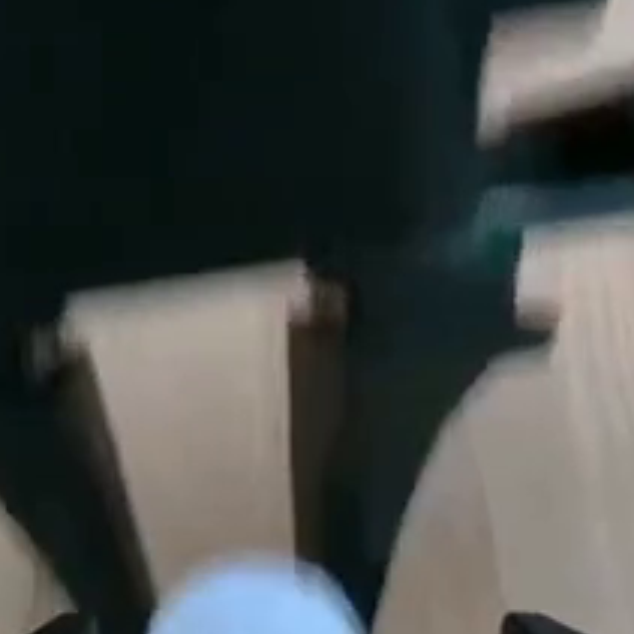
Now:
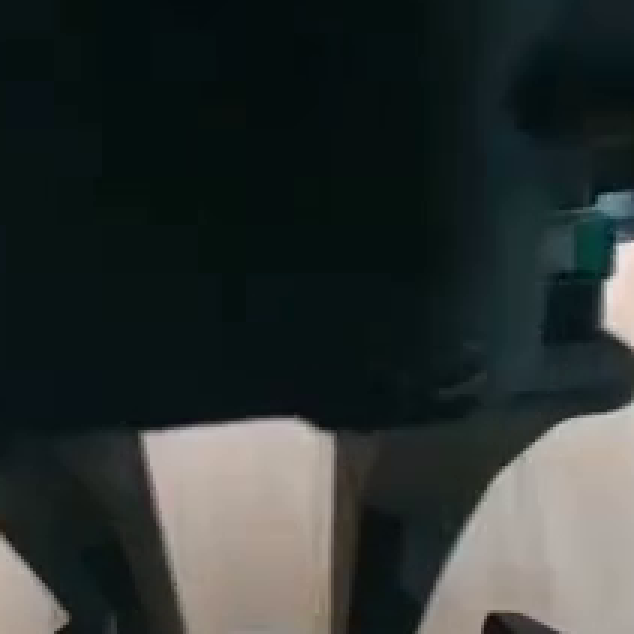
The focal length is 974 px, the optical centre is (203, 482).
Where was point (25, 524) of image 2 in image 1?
[21, 511]
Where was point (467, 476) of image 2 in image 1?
[416, 456]
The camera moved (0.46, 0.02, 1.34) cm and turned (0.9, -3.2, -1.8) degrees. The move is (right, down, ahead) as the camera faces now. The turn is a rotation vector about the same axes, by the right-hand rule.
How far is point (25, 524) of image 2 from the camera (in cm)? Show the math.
In image 1: (21, 511)
Lens distortion: small
Without the rotation = (21, 511) rotated by (-0.9, 3.2, 1.8) degrees = (76, 521)
Disparity in x = 76 - 25 = 51 px
Pixels from centre = 76 - 203 = -127 px
Depth = (focal length * move right - pixels from centre * move ahead) / disparity = (974 * 0.46 - (-127) * 1.34) / 51 = (448.04 - (-170.18)) / 51 = 618.22 / 51 = 12.1 cm
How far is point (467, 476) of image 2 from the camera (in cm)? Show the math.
In image 1: (416, 456)
Lens distortion: small
Without the rotation = (416, 456) rotated by (-0.9, 3.2, 1.8) degrees = (474, 479)
Disparity in x = 474 - 467 = 7 px, too small to triangulate
Estimated depth ~ 12.0 cm
